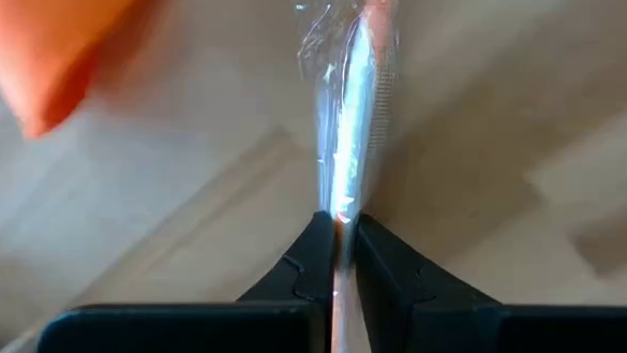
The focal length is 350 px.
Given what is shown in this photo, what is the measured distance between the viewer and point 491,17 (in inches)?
3.33

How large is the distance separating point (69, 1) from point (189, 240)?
72mm

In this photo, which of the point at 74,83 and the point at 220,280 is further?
the point at 220,280

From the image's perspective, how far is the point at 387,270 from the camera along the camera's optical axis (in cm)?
6.8

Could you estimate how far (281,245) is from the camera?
109 mm

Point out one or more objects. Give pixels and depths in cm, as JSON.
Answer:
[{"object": "orange-handled toothbrush", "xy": [367, 74], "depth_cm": 9.2}, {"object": "handle", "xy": [342, 216], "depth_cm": 10.0}]

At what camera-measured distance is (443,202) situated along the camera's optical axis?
0.10m

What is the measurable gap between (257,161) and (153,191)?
36mm

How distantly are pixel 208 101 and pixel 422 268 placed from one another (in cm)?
7.1

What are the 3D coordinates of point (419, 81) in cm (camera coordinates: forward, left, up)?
(9.1, -2.8, 2.5)

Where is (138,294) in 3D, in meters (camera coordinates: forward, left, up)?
(0.122, 0.062, -0.042)

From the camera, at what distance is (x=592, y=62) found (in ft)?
0.28

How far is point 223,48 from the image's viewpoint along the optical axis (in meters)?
0.09

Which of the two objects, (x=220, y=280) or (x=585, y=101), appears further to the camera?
(x=220, y=280)

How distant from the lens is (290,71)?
9.4 centimetres

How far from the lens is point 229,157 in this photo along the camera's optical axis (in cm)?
10.2

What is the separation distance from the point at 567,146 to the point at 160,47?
11.4cm
